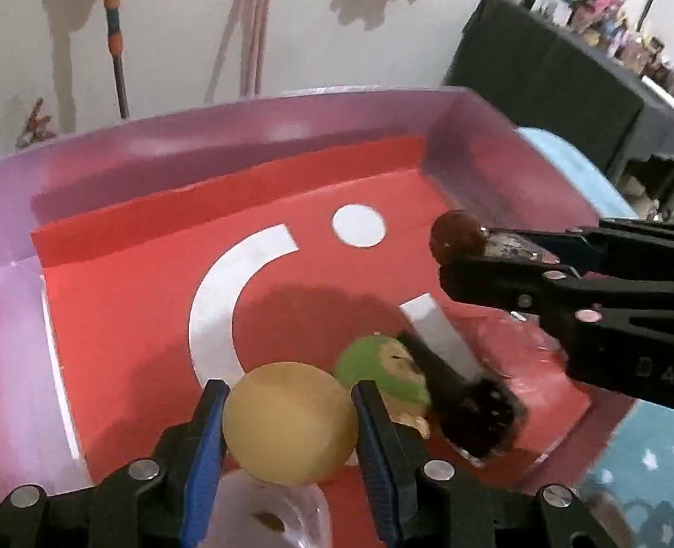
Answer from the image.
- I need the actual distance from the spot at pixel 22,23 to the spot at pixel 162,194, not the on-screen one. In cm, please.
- 95.5 cm
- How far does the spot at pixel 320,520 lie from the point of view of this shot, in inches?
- 4.7 in
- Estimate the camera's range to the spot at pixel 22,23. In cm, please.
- 60.7 cm
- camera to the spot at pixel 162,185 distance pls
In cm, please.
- 19.7 cm
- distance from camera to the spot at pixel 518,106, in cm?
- 114.0 cm
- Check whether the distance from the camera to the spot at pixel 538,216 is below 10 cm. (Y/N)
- N
